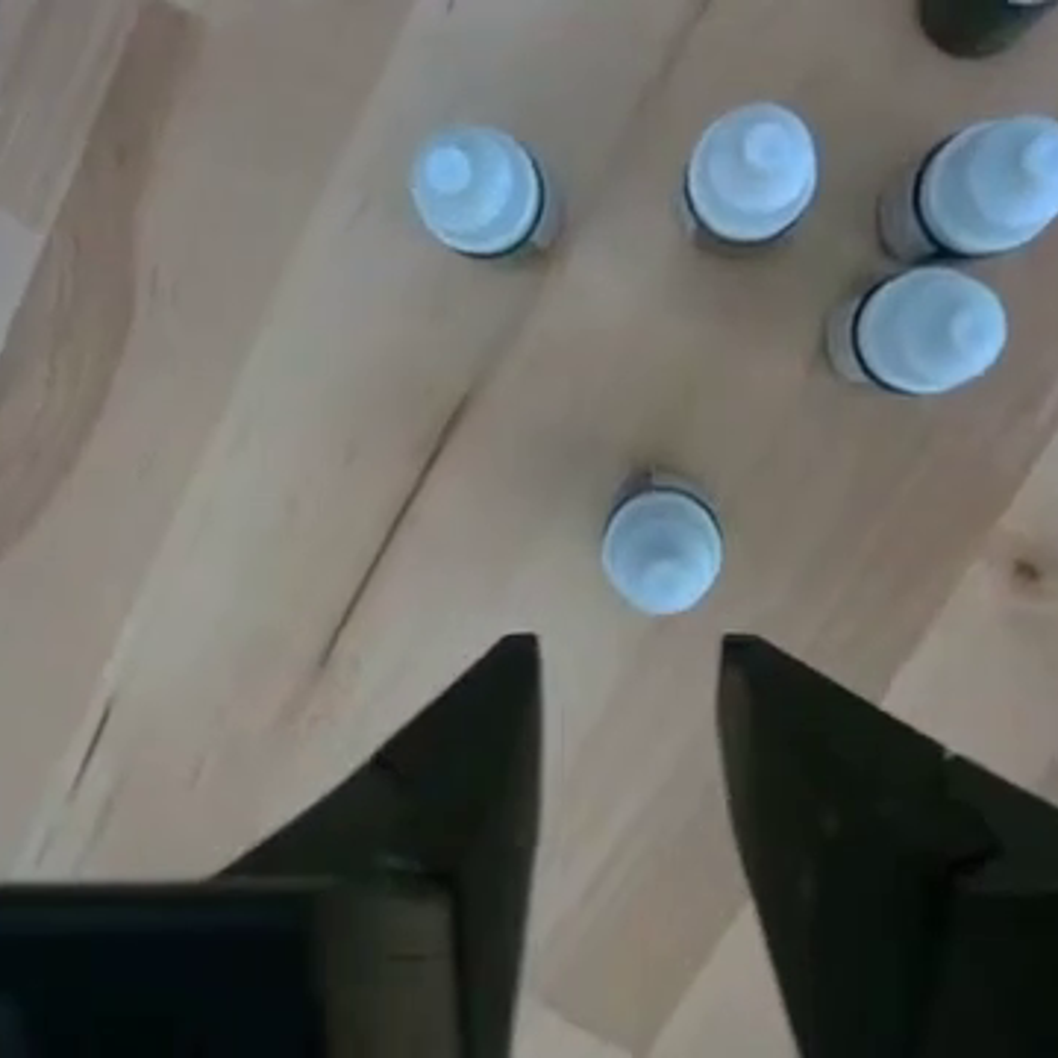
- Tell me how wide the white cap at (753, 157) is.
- It's about 1.7 cm across.
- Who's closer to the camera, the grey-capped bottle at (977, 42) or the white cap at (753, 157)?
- The white cap sits closer.
